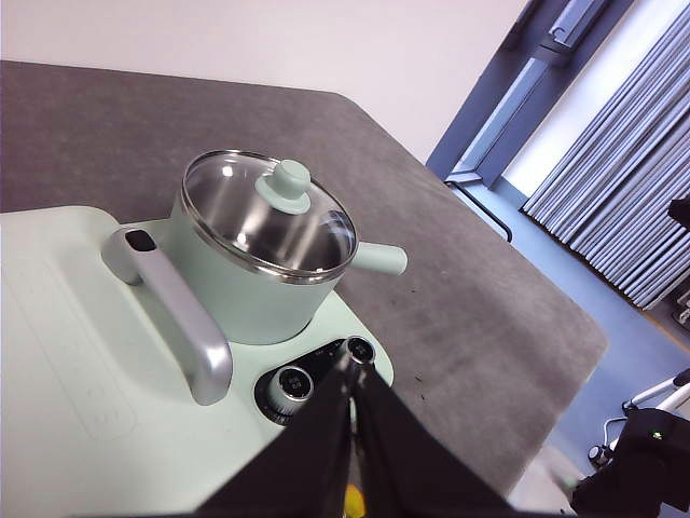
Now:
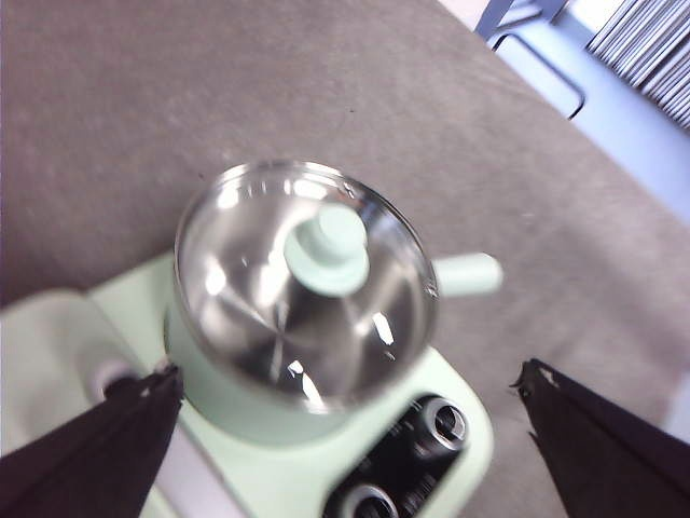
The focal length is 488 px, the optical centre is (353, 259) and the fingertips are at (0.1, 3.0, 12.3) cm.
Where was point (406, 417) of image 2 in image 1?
[328, 347]
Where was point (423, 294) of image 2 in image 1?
[345, 238]
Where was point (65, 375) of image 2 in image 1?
[89, 244]
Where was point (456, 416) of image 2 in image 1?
[366, 347]
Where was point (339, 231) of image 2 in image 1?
[294, 173]
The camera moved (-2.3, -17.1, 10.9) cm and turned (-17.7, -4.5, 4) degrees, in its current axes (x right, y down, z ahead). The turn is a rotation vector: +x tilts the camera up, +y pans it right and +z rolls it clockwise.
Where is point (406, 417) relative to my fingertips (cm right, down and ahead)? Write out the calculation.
Match in image 1: (328, 347)
Lens distortion: small
Corrected for the turn = (328, 347) rotated by (17.7, 4.5, -4) degrees = (368, 195)
Disparity in y = 195 - 417 = -222 px
Pixels from centre = 195 - 259 = -64 px
Depth = (focal length * move down - pixels from centre * move ahead) / disparity = (488 * (-17.1) - (-64) * 10.9) / (-222) = (-8344.8 - (-697.6)) / (-222) = -7647.2 / (-222) = 34.4 cm
Right of the camera = (x - centre x) * depth / focal length = (406 - 353) * 34.4 / 488 = 3.7 cm
Down from the camera = (y - centre y) * depth / focal length = (417 - 259) * 34.4 / 488 = 11.1 cm
Offset = (right, down, depth) - fingertips = (3.7, 11.1, 34.4) - (0.1, 3.0, 12.3) = (3.6, 8.1, 22.1) cm
Between the fingers? no
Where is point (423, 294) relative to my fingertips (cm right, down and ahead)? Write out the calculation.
Match in image 1: (345, 238)
Lens distortion: small
Corrected for the turn = (345, 238) rotated by (17.7, 4.5, -4) degrees = (377, 79)
Disparity in y = 79 - 294 = -215 px
Pixels from centre = 79 - 259 = -180 px
Depth = (focal length * move down - pixels from centre * move ahead) / disparity = (488 * (-17.1) - (-180) * 10.9) / (-215) = (-8344.8 - (-1962)) / (-215) = -6382.8 / (-215) = 29.7 cm
Right of the camera = (x - centre x) * depth / focal length = (423 - 353) * 29.7 / 488 = 4.3 cm
Down from the camera = (y - centre y) * depth / focal length = (294 - 259) * 29.7 / 488 = 2.1 cm
Offset = (right, down, depth) - fingertips = (4.3, 2.1, 29.7) - (0.1, 3.0, 12.3) = (4.2, -0.9, 17.4) cm
Between the fingers? no
